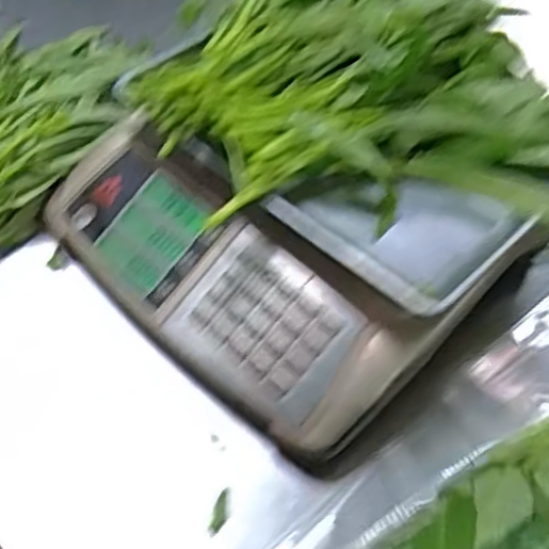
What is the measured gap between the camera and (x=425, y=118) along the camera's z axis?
602mm

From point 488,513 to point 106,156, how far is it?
1.409 ft

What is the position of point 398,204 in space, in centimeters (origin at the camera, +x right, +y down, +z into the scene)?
(9.4, -5.4, 59.0)

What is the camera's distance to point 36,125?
2.225ft

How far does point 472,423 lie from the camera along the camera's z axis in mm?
587

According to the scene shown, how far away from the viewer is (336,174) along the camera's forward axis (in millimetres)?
598

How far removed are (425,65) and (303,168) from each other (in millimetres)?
139

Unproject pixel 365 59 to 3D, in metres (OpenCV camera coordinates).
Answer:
(0.071, -0.173, 0.616)

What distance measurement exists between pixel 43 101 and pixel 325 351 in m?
0.381

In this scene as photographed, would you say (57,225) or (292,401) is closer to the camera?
(292,401)

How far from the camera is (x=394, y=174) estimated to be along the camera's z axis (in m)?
0.601

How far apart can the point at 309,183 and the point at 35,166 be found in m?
0.243

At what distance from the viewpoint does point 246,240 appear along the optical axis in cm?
59.7

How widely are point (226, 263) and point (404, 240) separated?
0.452 feet

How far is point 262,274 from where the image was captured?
0.581m

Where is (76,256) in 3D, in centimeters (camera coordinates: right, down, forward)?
(-17.3, -1.6, 63.0)

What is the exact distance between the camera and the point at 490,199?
2.008ft

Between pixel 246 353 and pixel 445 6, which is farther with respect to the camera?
pixel 445 6

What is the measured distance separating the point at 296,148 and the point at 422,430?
0.778 feet

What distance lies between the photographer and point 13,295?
64.5cm

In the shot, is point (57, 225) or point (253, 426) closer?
point (253, 426)
